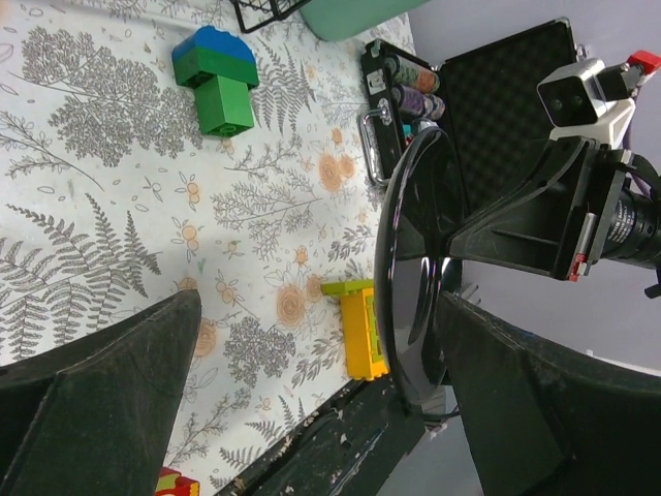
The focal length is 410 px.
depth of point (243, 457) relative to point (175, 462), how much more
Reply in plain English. Point (243, 457) is farther from the camera than point (175, 462) by 4.6 centimeters.
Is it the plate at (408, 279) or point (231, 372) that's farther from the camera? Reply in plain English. Of the plate at (408, 279) and point (231, 372), the one farther from the camera is point (231, 372).
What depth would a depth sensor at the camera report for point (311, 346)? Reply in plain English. Point (311, 346) has a depth from the camera of 41.0 centimeters.
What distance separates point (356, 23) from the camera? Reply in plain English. The z-distance from the camera to point (356, 23) is 46.7 centimeters.
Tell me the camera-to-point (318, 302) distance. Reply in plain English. In camera coordinates, point (318, 302) has a depth of 42.8 centimeters.
